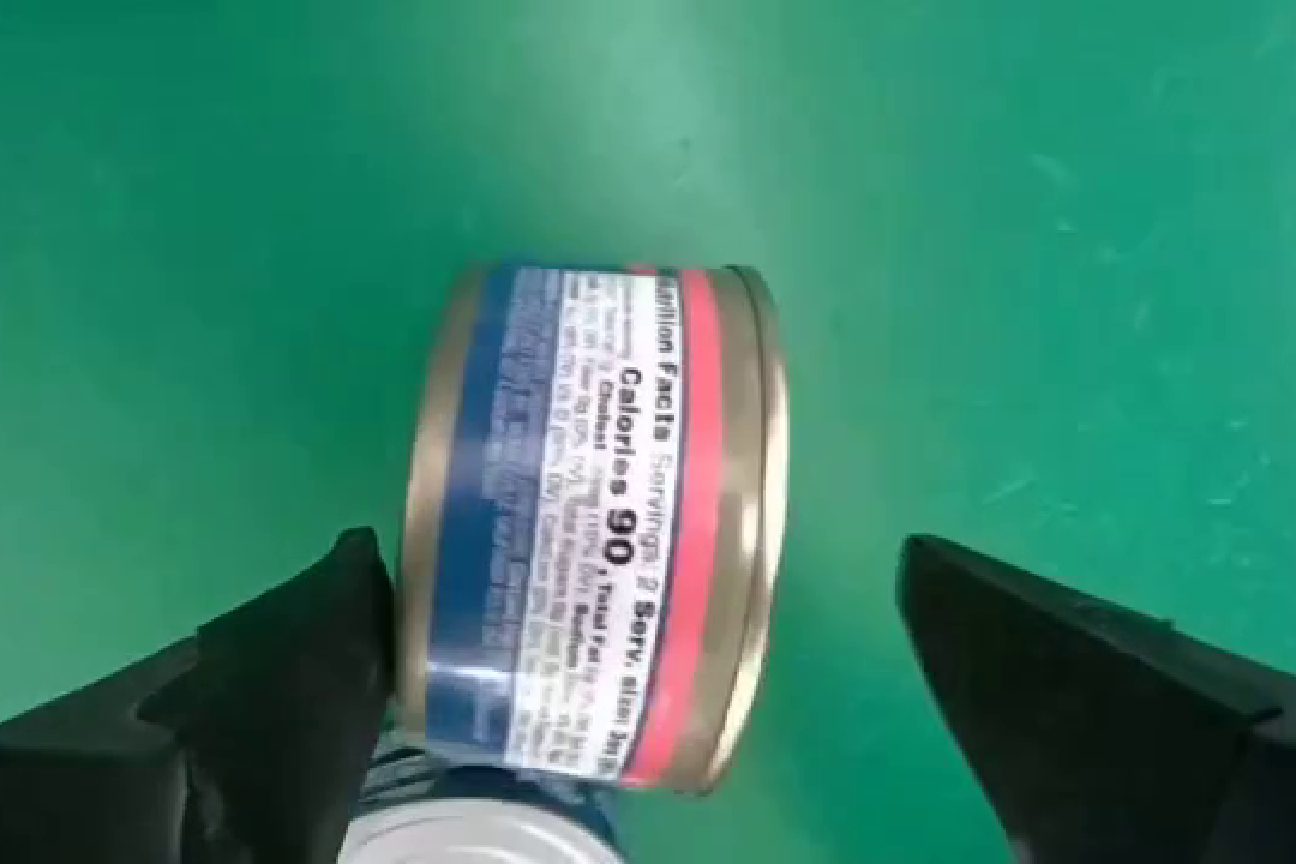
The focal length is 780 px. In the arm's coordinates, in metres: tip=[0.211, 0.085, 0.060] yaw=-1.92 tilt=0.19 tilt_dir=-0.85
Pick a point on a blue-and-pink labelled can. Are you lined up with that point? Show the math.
Blue-and-pink labelled can: at (591, 529)
Where the gripper would land: (666, 569)
Error right in the picture ≈ -0.012 m
Error up in the picture ≈ 0.012 m
Picture right, in the arm's axes = (cos(yaw), sin(yaw)) = (cos(-1.92), sin(-1.92)) = (-0.342, -0.940)
Picture up, in the arm's axes = (-sin(yaw), cos(yaw)) = (0.940, -0.342)
Move = error right × picture right + error up × picture up = -0.012 × (-0.342, -0.940) + 0.012 × (0.940, -0.342) = (0.015, 0.007) m
Target = tip + move = (0.211, 0.085) + (0.015, 0.007) = (0.226, 0.092) m
Length of the move = √(0.015² + 0.007²) = 0.017 m
Lined up (within 0.02 m)? 0.017 < 0.02, so yes
